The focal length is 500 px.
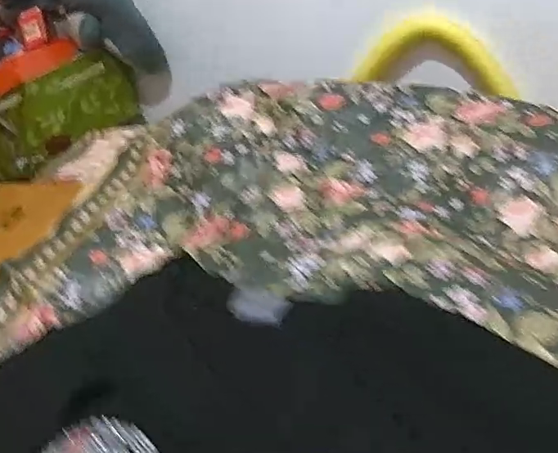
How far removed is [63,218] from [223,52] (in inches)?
42.22

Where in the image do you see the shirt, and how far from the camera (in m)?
[372, 386], 0.229 m

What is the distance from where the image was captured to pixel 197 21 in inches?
59.86

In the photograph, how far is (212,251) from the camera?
0.49 meters

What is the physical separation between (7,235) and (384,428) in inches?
28.49

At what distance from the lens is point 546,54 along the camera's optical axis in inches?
44.49

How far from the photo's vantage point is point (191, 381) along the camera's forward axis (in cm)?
24.9

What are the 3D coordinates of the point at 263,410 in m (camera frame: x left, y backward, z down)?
(0.008, -0.225, 0.085)

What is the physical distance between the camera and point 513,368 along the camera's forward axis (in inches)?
9.05

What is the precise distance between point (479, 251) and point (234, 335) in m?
0.20

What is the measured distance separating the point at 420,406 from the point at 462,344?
0.05 meters

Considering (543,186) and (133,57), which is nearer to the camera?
(543,186)

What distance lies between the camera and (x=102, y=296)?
0.52 m

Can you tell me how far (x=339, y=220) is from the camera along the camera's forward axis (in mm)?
497

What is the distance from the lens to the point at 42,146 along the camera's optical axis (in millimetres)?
1424

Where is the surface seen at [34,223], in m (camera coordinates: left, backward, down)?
(0.389, -0.747, -0.024)

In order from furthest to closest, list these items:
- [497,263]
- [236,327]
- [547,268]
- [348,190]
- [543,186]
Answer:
[348,190] → [543,186] → [547,268] → [497,263] → [236,327]

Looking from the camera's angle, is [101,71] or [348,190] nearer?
[348,190]
